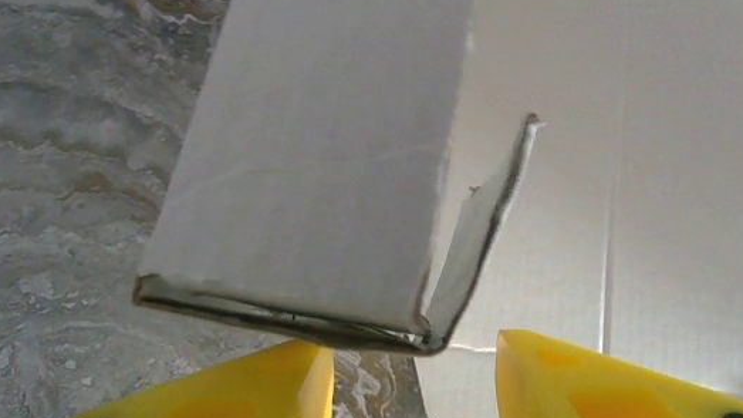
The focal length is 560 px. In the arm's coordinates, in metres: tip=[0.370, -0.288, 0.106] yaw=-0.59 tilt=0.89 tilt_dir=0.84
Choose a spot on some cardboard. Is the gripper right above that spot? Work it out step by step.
Cardboard: at (674, 240)
Spot straight below the gripper: (361, 384)
Offset right in the image ≈ 0.114 m
Offset up in the image ≈ 0.050 m
Image right, in the arm's axes = (cos(yaw), sin(yaw)) = (cos(-0.59), sin(-0.59)) = (0.831, -0.556)
Image up, in the arm's axes = (-sin(yaw), cos(yaw)) = (0.556, 0.831)
Move = offset right × image right + offset up × image up = 0.114 × (0.831, -0.556) + 0.050 × (0.556, 0.831) = (0.123, -0.022) m
Goal = tip + move = (0.370, -0.288) + (0.123, -0.022) = (0.493, -0.310) m
Distance to move = √(0.123² + (-0.022)²) = 0.125 m
Lined up (within 0.02 m)? 0.125 ≥ 0.02, so no
